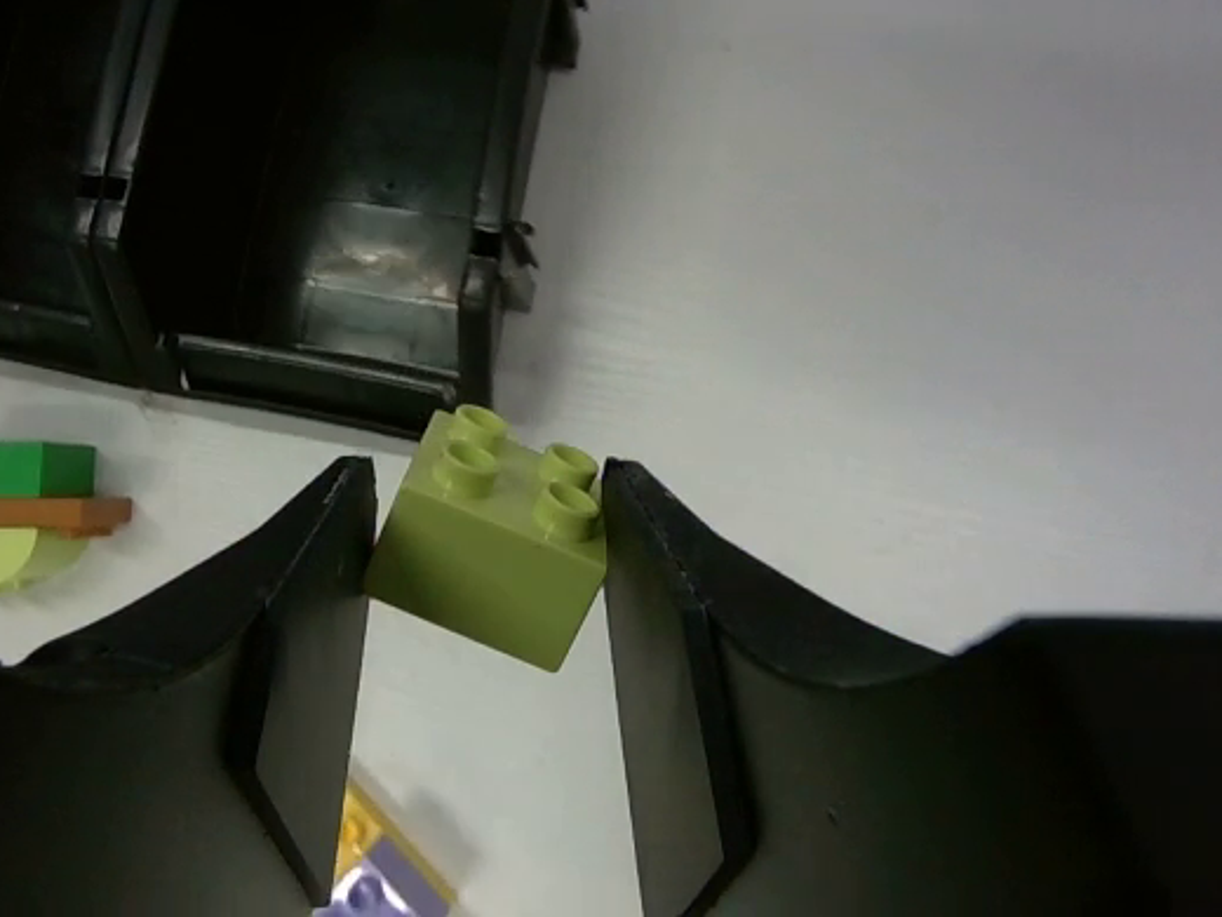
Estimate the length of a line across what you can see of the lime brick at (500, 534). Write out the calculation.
Real size ≈ 3.1 cm
Endpoints: (460, 631), (535, 451)
Size in pixels = √((535 − 460)² + (631 − 451)²) = 195 px
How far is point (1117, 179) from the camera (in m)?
0.294
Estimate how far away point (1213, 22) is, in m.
0.296
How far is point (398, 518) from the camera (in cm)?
13.0
